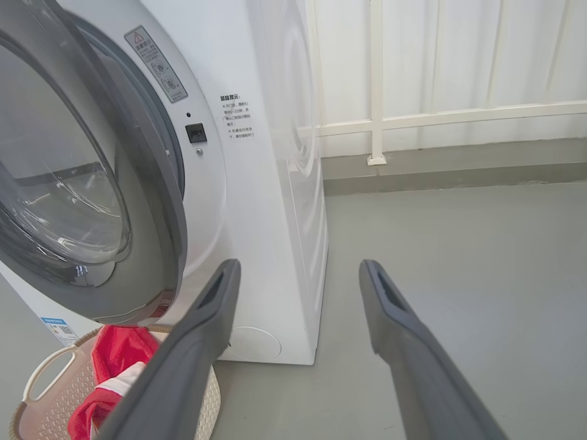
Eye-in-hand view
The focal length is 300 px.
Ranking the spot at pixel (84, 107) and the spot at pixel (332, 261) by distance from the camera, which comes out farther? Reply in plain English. The more distant is the spot at pixel (332, 261).
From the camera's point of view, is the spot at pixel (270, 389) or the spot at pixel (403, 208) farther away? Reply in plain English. The spot at pixel (403, 208) sits farther back.
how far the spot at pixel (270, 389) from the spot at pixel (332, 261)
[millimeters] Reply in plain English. 353 millimeters
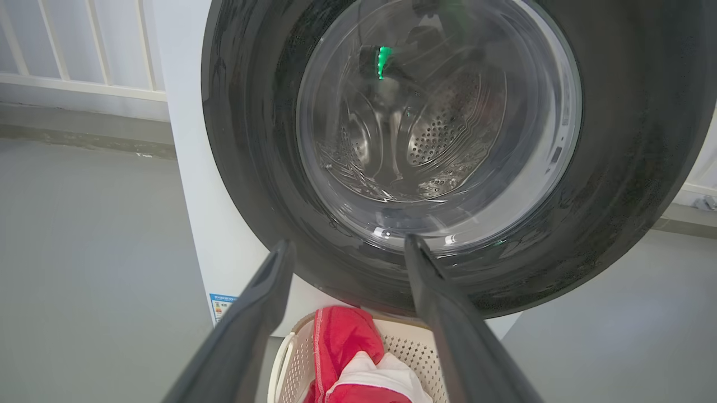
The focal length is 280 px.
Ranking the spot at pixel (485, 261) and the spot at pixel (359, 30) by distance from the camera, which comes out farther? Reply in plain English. The more distant is the spot at pixel (485, 261).
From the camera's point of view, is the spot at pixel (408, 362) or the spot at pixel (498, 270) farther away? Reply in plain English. The spot at pixel (408, 362) sits farther back.
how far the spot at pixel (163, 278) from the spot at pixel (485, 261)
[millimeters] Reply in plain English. 638 millimeters
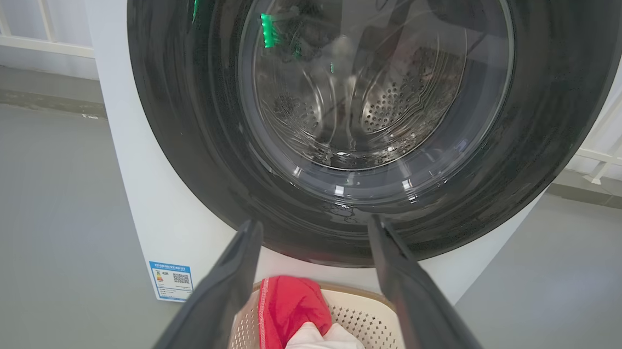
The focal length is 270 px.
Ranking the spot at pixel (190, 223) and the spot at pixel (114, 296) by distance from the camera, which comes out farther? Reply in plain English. The more distant is the spot at pixel (114, 296).
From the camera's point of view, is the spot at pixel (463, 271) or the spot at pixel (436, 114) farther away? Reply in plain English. The spot at pixel (463, 271) sits farther back.
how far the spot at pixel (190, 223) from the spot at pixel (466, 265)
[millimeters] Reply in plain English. 438 millimeters
